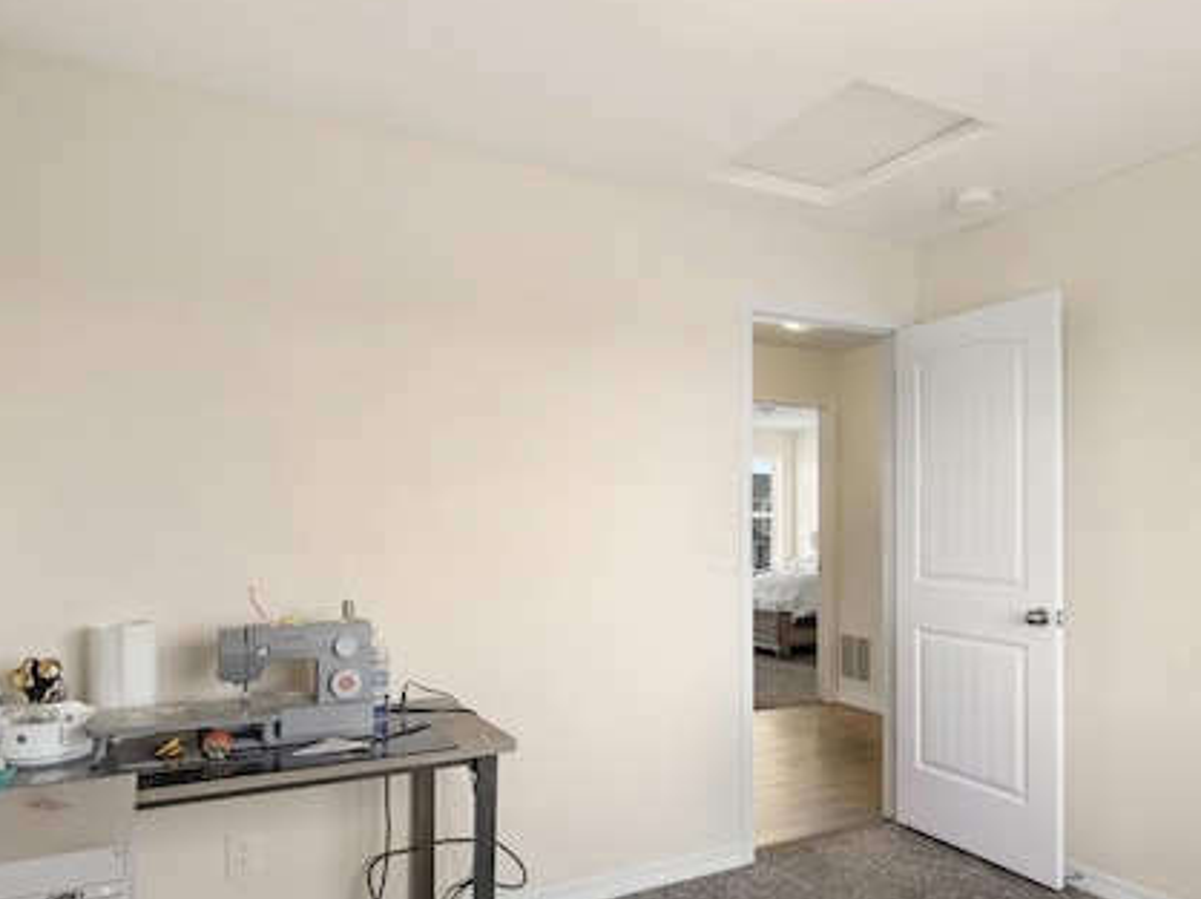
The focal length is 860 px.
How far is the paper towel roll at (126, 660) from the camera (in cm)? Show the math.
Edge pixels: (122, 622), (122, 708)
True size ≈ 21.7 cm
Apparent size = 708 - 622 = 86 px
Distance from the camera = focal length * true size / apparent size = 860 * 21.7 / 86 = 217.0 cm
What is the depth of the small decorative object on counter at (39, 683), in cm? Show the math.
Edge pixels: (5, 679), (65, 679)
True size ≈ 14.0 cm
Apparent size = 65 - 5 = 60 px
Distance from the camera = focal length * true size / apparent size = 860 * 14.0 / 60 = 200.7 cm
